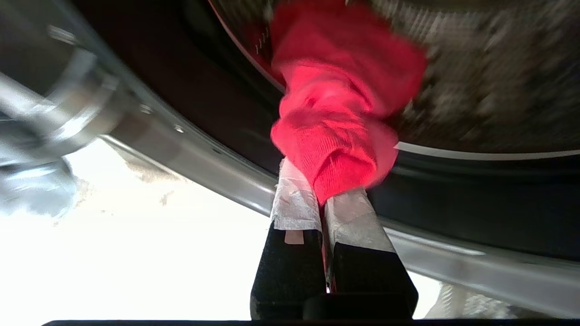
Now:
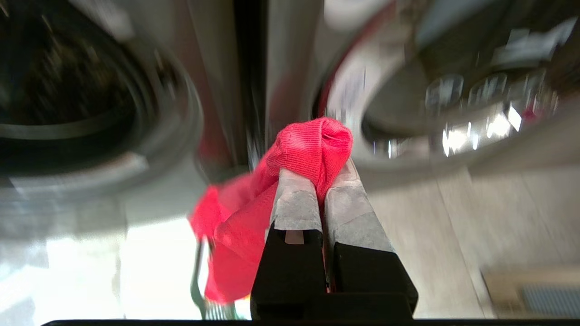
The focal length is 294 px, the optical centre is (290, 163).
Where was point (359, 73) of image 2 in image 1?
out of view
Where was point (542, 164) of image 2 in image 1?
out of view
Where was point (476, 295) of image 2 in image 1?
out of view
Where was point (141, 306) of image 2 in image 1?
[217, 288]
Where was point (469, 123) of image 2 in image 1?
out of view
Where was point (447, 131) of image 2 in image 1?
out of view
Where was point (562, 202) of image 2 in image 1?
out of view
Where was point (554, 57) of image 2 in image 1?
out of view
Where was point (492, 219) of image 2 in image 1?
out of view
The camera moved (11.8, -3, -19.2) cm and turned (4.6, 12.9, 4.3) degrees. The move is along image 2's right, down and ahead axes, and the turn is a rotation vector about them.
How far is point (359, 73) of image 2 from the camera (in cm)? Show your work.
Same point in image 1: out of view, so can't triangulate
Depth by eye ≈ 38.9 cm
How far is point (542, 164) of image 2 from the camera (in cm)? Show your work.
Same point in image 1: out of view, so can't triangulate
Depth by eye ≈ 99.8 cm
